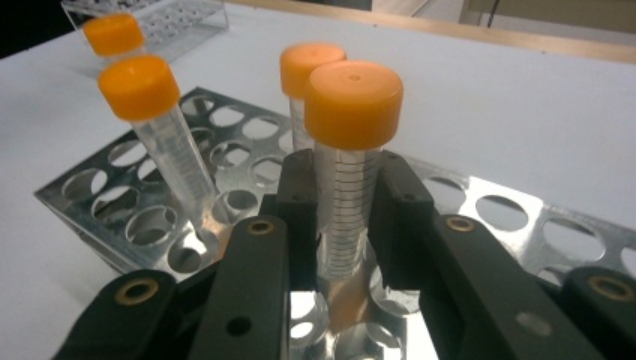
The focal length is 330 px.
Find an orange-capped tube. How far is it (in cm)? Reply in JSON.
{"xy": [138, 84], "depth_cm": 9.3}
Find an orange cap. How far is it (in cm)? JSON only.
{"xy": [303, 56], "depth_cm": 9.8}
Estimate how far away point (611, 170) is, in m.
0.233
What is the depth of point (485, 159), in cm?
24.7
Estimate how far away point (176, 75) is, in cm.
36.6
